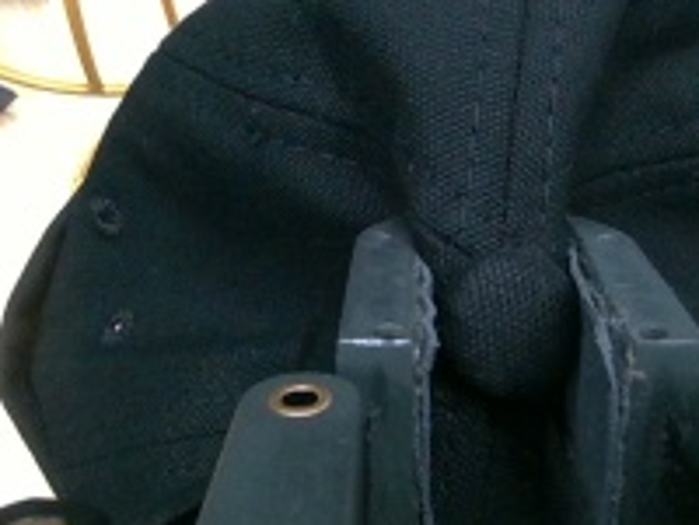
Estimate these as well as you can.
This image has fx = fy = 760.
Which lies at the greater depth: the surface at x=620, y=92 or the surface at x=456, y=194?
the surface at x=620, y=92
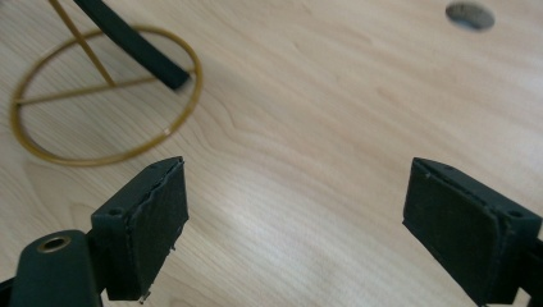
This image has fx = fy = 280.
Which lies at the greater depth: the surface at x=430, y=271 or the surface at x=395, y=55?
the surface at x=395, y=55
